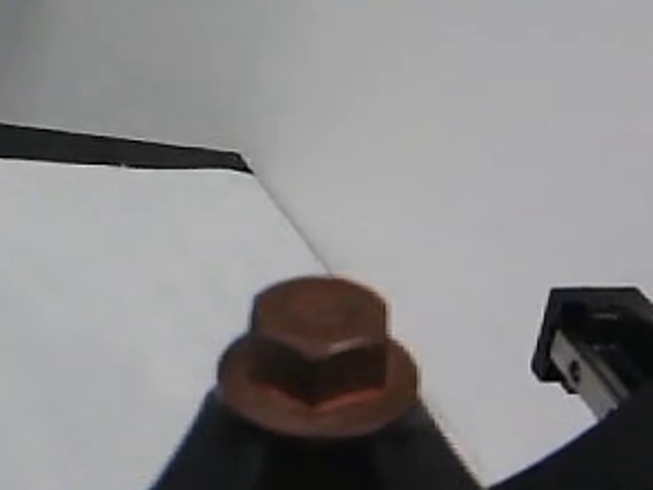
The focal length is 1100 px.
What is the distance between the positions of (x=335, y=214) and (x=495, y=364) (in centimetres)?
16.8

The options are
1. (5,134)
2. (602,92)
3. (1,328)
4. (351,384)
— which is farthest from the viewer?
(602,92)

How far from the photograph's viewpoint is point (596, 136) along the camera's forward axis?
0.746m

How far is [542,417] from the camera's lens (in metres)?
0.780

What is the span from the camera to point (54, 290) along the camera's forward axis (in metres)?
0.598

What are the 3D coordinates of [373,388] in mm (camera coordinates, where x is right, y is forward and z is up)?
(5, 109, -14)

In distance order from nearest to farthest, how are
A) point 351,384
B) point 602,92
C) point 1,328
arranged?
point 351,384 < point 1,328 < point 602,92

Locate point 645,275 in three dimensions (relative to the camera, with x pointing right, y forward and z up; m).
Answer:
(0.209, 0.734, -0.019)

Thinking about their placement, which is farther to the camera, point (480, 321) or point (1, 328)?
point (480, 321)

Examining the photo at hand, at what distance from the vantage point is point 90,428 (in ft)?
1.779

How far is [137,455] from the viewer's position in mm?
553

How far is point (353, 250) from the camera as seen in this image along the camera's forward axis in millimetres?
853

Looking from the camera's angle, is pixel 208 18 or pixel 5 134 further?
pixel 208 18

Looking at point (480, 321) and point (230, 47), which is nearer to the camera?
point (480, 321)

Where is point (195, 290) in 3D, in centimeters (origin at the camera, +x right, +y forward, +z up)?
(-8.3, 69.7, -2.9)

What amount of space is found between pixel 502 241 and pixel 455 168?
0.063 meters

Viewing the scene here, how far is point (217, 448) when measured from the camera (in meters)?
0.101

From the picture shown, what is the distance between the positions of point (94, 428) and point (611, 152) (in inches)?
15.50

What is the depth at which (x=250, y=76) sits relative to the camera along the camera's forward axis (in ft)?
2.913

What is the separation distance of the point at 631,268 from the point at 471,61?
0.183 metres

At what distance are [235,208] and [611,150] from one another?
272 millimetres

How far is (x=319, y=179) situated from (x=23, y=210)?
291 millimetres

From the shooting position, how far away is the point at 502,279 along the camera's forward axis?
792 mm
